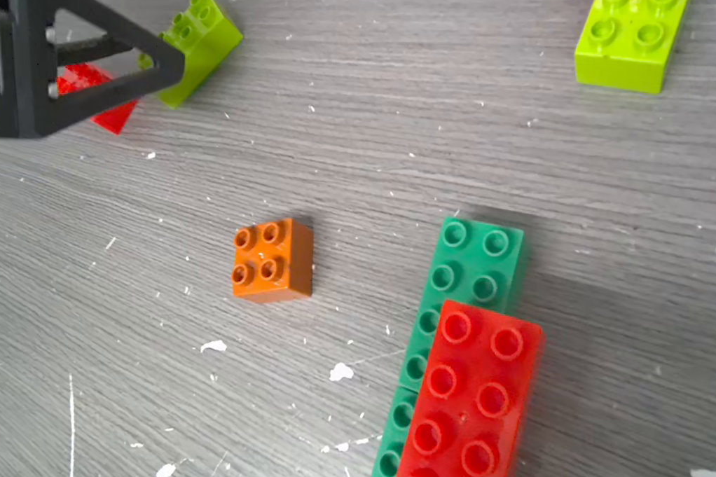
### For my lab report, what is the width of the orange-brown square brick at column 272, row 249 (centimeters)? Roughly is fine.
It's about 4 centimeters across.

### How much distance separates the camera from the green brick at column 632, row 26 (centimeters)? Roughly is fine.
The green brick at column 632, row 26 sits about 17 centimeters away.

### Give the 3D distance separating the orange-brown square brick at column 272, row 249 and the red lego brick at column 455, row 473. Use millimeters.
Best guess: 123 millimeters.

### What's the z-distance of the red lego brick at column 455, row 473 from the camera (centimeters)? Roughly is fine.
About 14 centimeters.

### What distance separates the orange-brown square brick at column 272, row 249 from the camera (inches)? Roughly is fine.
Its depth is about 9 inches.

